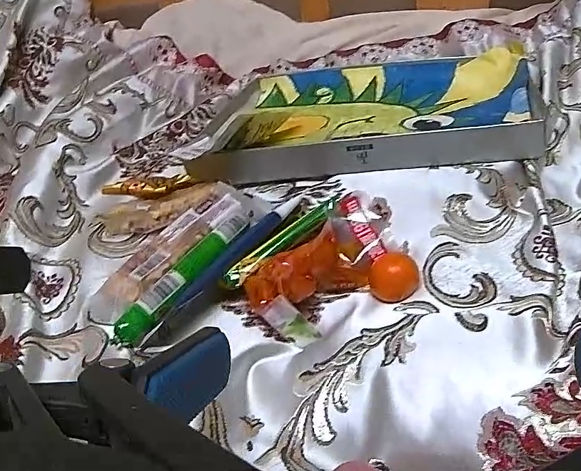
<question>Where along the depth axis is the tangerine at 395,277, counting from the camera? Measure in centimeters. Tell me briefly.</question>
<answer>Maybe 33.7 centimetres.</answer>
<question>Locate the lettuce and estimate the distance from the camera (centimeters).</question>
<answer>This photo doesn't show any lettuce.</answer>
